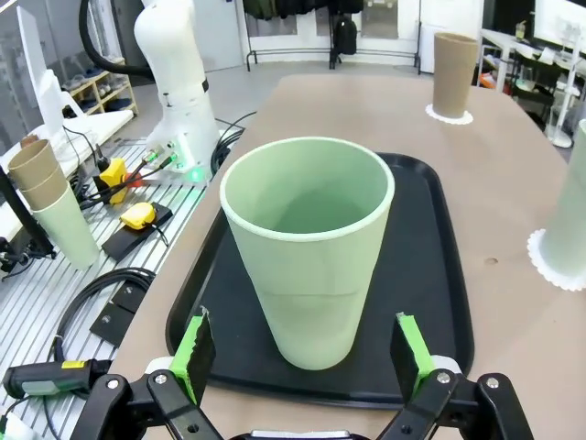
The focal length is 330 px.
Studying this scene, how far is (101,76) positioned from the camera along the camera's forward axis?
236.0 centimetres

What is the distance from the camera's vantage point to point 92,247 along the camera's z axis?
55.1 centimetres

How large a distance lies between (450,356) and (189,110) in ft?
2.13

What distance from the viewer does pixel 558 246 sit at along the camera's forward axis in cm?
27.5

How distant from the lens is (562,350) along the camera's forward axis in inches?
8.67

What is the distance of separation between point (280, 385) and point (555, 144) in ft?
9.54

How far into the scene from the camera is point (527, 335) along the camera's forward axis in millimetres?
241

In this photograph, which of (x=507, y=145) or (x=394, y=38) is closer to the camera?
(x=507, y=145)

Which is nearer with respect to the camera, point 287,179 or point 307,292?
point 307,292

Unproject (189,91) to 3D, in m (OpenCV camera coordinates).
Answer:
(-0.219, -0.287, 0.631)

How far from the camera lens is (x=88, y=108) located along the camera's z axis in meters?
2.35

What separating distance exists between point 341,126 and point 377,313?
36.6 centimetres

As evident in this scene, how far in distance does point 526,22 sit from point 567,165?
276.4 centimetres

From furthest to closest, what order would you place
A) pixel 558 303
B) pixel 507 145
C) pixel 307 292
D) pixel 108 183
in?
pixel 108 183 > pixel 507 145 > pixel 558 303 > pixel 307 292

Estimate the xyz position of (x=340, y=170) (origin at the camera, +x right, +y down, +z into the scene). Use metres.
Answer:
(0.027, -0.034, 0.194)

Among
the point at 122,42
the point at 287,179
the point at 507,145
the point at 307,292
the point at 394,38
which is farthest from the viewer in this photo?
the point at 122,42

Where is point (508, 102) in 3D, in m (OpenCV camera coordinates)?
(0.507, -0.300, 0.634)

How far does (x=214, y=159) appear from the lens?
2.327 ft

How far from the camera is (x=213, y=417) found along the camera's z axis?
0.22m

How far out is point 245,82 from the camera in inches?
125.03

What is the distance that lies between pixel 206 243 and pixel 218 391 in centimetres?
15.8

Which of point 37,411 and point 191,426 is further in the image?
point 37,411

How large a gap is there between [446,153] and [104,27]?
12.040ft
